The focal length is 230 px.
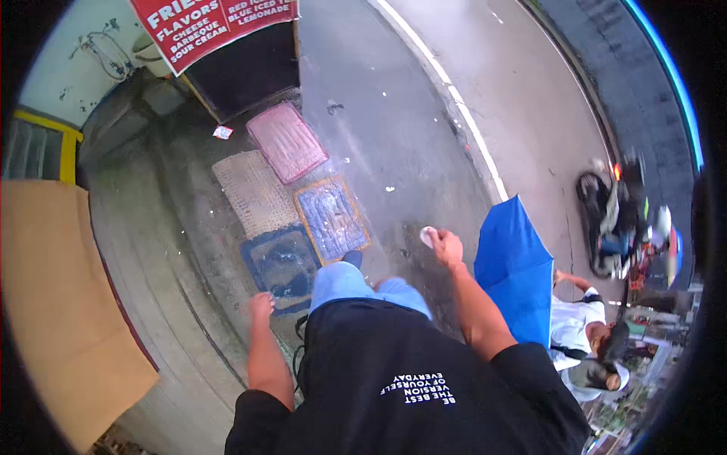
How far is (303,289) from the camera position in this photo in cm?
128.5

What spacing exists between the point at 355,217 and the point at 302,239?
330mm

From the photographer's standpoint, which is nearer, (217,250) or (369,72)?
(217,250)

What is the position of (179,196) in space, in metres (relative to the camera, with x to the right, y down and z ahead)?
(-1.058, -0.169, 1.121)

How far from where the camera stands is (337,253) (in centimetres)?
132.1

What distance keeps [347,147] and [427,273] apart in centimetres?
94.2

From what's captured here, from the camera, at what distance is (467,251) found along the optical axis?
155.9 centimetres

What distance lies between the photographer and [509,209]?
88.4 centimetres

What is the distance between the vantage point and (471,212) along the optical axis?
5.172 ft

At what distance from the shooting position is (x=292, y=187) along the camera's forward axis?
129.3cm

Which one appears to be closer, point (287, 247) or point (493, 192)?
point (287, 247)

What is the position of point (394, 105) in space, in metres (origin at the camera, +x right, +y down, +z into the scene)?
(0.295, -0.854, 1.507)

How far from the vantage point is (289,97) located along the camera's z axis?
128.2 cm

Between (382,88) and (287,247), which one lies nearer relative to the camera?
(287,247)

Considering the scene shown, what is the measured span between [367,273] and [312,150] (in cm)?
80.4

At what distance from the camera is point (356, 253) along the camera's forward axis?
1.35 meters

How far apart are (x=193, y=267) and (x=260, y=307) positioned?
85.2 centimetres

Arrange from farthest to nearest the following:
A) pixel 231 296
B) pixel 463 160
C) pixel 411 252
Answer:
pixel 463 160 → pixel 411 252 → pixel 231 296

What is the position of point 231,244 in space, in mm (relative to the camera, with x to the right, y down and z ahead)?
(-698, 110, 1199)

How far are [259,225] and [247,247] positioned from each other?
0.481 feet

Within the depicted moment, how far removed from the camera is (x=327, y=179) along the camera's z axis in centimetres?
134.3

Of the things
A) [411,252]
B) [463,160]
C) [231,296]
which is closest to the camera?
[231,296]

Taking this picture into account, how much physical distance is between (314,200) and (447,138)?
3.665ft
